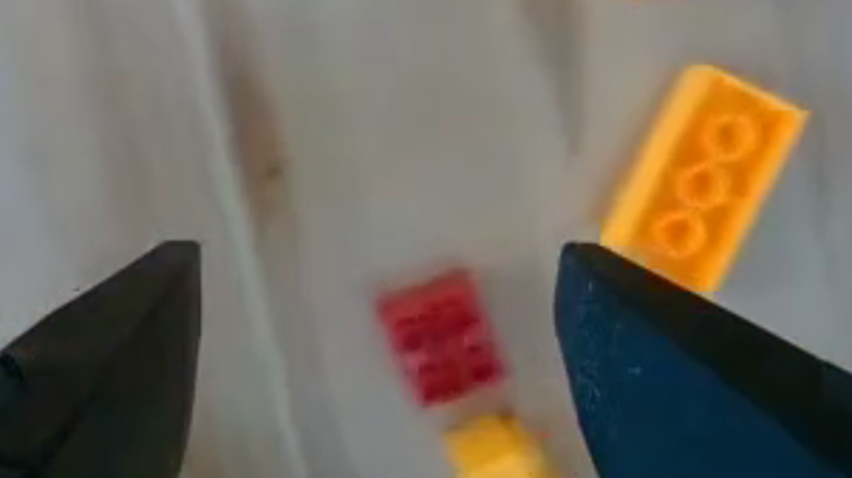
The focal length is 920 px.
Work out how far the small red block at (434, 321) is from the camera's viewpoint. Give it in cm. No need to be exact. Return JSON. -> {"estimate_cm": 29}
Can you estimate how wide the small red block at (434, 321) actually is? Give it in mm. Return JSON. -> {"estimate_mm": 31}
